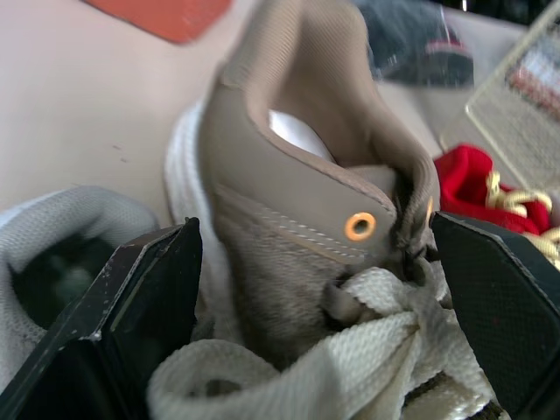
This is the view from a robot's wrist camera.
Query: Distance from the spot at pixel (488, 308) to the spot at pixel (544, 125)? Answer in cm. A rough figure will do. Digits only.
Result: 24
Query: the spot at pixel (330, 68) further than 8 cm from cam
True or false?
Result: true
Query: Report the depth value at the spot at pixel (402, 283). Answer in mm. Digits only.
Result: 90
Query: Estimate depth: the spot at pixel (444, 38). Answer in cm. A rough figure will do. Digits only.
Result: 33
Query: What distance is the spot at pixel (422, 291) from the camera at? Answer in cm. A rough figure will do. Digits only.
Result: 9
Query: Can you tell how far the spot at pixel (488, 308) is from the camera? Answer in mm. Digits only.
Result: 71
